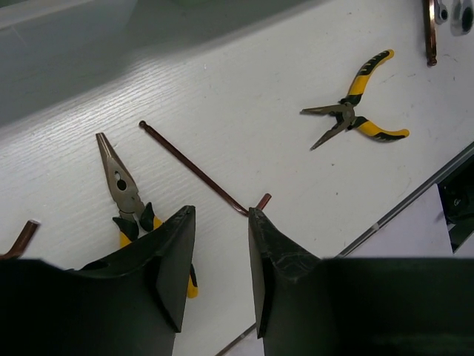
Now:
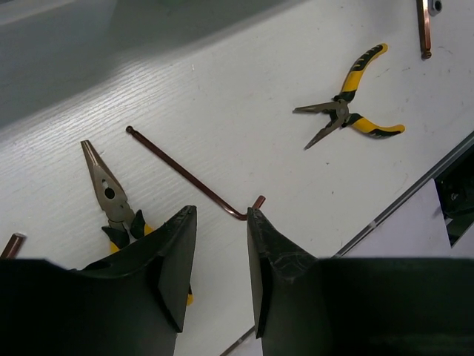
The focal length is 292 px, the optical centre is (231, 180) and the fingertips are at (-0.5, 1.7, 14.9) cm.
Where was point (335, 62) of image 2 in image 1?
[342, 66]
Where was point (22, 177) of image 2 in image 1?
[39, 166]
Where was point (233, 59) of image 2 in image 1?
[244, 60]
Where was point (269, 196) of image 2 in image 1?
[274, 195]
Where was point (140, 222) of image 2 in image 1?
[149, 215]
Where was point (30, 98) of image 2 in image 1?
[50, 90]
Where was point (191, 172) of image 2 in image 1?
[200, 168]
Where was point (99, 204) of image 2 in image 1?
[111, 195]
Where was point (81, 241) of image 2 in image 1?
[92, 230]
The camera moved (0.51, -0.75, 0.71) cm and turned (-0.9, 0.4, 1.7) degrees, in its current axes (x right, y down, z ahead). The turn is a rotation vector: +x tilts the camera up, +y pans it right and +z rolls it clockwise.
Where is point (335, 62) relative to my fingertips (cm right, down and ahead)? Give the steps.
Same point in image 1: (342, 66)
Lens distortion: small
With the camera's turn undone = (342, 66) rotated by (0.9, -0.4, -1.7) degrees = (337, 58)
Shift in y = 58 − 62 = -4 px, too small to triangulate
Depth by eye ≈ 32.8 cm
Right of the camera ≈ 11.8 cm
Down from the camera ≈ -13.4 cm
Offset = (right, down, depth) − fingertips = (11.8, -13.4, 32.8) − (-0.5, 1.7, 14.9) = (12.3, -15.1, 17.9) cm
Between the fingers? no
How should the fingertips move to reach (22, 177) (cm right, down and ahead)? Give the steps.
Same point in image 1: (39, 166)
Lens distortion: small
With the camera's turn undone = (39, 166) rotated by (0.9, -0.4, -1.7) degrees = (36, 167)
Shift in x = 36 − 22 = 14 px
Pixels from centre = 36 − 231 = -195 px
Depth = (focal length × move right − pixels from centre × move ahead) ÷ shift = (292 × 0.51 − (-195) × 0.71) ÷ 14 = (148.92 − (-138.45)) ÷ 14 = 287.37 ÷ 14 = 20.5 cm
Right of the camera ≈ -14.9 cm
Down from the camera ≈ -0.2 cm
Offset = (right, down, depth) − fingertips = (-14.9, -0.2, 20.5) − (-0.5, 1.7, 14.9) = (-14.4, -1.9, 5.6) cm
Between the fingers? no
